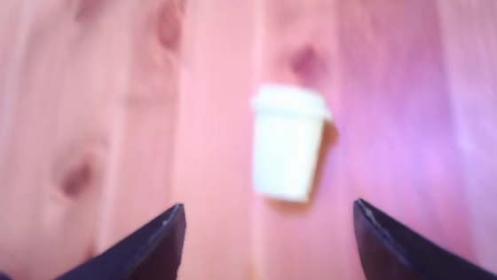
length of the cup seen at x=290, y=113: 56 mm.
measured depth of the cup seen at x=290, y=113: 196 mm.
the cup seen at x=290, y=113 measured width: 34 mm.
